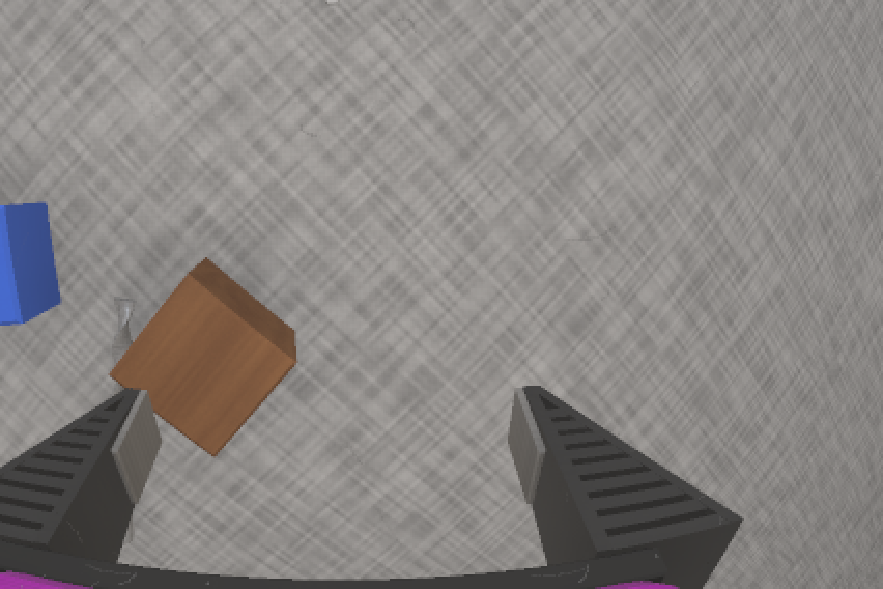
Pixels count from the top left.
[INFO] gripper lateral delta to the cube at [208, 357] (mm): 31 to the left
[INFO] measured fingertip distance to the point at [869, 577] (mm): 449
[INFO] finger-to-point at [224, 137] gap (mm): 90
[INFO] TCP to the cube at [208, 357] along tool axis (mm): 16
